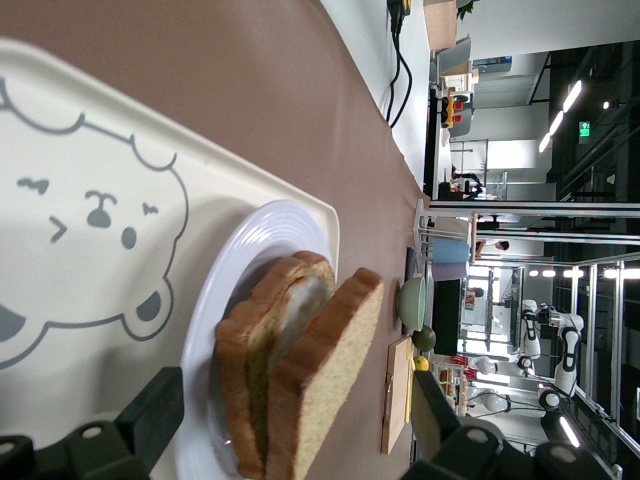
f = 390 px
> What's the distance from my viewpoint to pixel (304,25)?
Approximately 0.372m.
> Along the viewing direction, how far away is pixel (92,291)?
Approximately 0.171m.
> Where along the depth axis is pixel (323,100), counting from the camera?
Approximately 0.430m.
